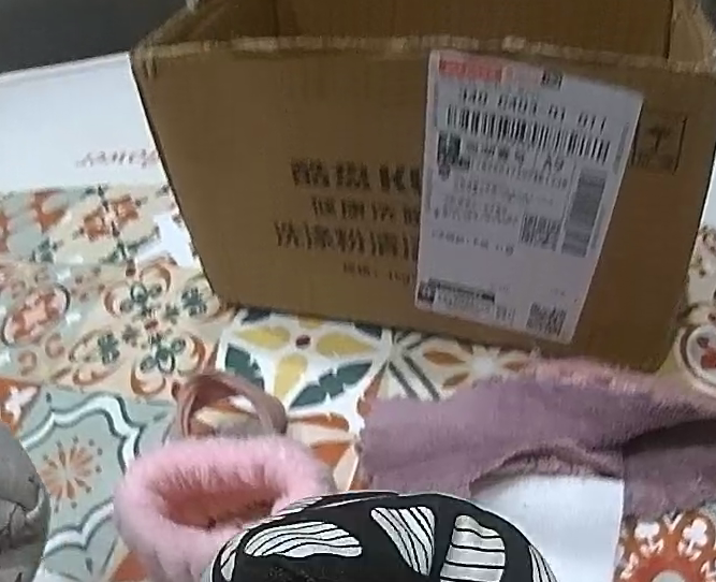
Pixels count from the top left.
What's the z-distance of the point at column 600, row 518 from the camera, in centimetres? 21.9 centimetres
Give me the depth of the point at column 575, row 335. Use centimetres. 28.3 centimetres
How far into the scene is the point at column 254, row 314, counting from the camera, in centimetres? 34.8 centimetres
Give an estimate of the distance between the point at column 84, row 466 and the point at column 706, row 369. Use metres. 0.302 metres
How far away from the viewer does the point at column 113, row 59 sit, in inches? 28.8 inches
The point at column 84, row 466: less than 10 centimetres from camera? no
